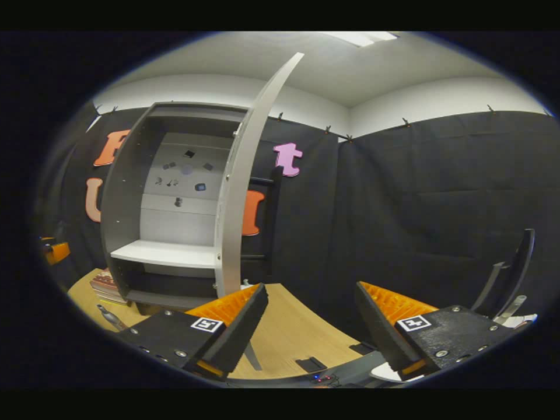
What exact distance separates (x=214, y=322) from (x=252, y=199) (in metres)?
1.001

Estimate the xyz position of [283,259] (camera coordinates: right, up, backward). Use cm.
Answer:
(1.8, -34.9, -111.9)

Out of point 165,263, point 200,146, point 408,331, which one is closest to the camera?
point 408,331

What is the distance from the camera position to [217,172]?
81.3 cm

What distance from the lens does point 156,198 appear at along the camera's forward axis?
0.699 meters

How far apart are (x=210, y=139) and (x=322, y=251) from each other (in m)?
1.036

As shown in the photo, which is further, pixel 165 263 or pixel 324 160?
pixel 324 160

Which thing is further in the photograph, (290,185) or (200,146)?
(290,185)

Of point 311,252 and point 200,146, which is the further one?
point 311,252

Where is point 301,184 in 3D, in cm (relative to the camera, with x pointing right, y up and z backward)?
(13.7, 19.3, -119.1)

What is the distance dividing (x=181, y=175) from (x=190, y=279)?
0.578 metres

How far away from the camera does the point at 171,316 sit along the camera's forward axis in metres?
0.072

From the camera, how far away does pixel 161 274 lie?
0.767 metres

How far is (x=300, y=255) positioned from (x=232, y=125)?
0.932m

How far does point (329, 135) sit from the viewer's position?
1.291 m

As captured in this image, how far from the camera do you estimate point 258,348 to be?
465 mm

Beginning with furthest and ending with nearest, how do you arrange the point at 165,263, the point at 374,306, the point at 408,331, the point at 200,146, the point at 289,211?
the point at 289,211, the point at 200,146, the point at 165,263, the point at 374,306, the point at 408,331

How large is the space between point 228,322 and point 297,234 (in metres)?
1.085

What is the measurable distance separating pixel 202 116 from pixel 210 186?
0.364 m

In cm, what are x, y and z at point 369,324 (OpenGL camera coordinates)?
(5.5, -8.7, -8.9)

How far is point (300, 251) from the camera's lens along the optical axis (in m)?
1.156

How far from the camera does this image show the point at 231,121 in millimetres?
576

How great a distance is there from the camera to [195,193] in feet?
2.539
